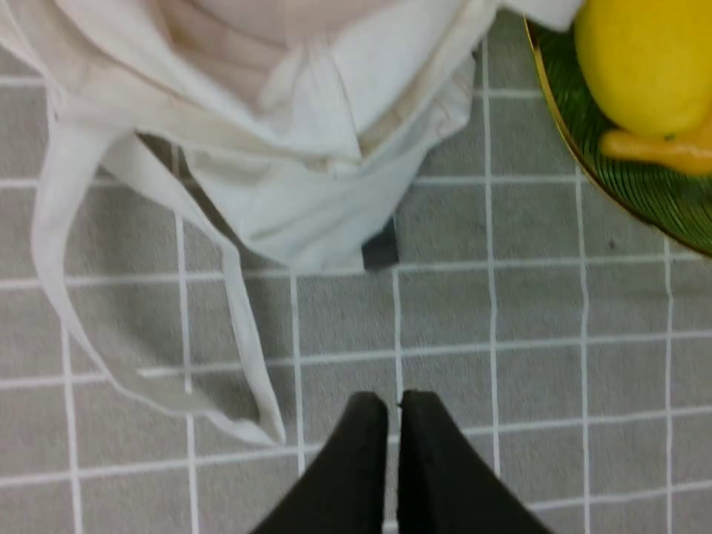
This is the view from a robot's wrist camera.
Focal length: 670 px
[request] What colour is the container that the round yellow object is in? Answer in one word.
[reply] Green
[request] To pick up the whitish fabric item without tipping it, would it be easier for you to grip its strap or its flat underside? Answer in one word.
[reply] Strap
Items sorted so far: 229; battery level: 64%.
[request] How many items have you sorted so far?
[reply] 229 items
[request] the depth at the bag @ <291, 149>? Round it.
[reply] 24 centimeters.
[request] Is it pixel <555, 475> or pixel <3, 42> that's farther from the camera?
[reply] Pixel <555, 475>.
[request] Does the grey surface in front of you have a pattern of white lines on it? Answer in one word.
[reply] Yes
